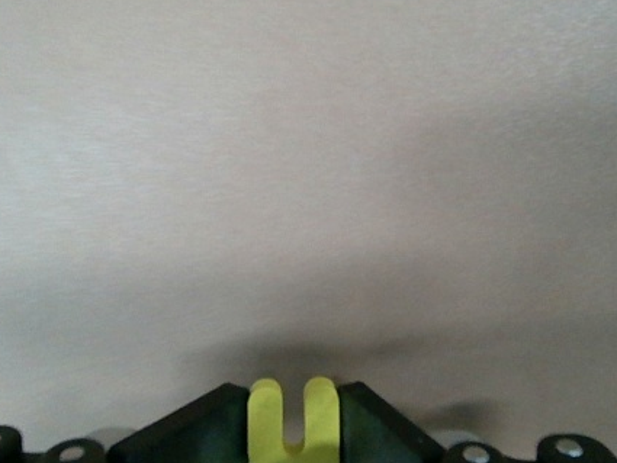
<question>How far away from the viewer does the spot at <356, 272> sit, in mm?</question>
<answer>160 millimetres.</answer>
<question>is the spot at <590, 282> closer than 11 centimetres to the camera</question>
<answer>No.</answer>
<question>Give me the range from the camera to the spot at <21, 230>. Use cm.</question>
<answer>17.4 centimetres.</answer>
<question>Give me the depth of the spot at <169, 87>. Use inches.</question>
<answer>6.3 inches.</answer>
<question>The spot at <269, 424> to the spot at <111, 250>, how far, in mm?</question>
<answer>72 millimetres.</answer>
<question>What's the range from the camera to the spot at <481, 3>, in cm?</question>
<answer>14.4 centimetres.</answer>
